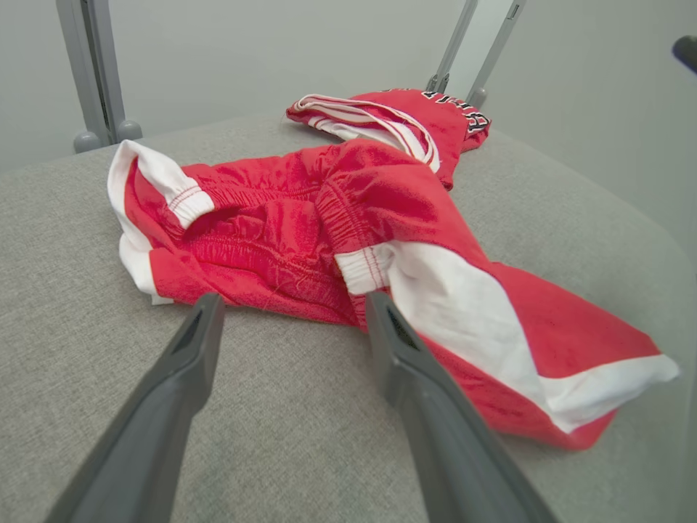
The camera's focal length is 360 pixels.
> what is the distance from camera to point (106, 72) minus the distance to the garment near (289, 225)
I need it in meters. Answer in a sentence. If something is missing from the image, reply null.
Point (106, 72) is more remote from the camera than the garment near (289, 225) by 0.269 meters.
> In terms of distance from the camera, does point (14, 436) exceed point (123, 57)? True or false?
false
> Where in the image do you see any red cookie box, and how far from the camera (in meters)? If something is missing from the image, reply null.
null
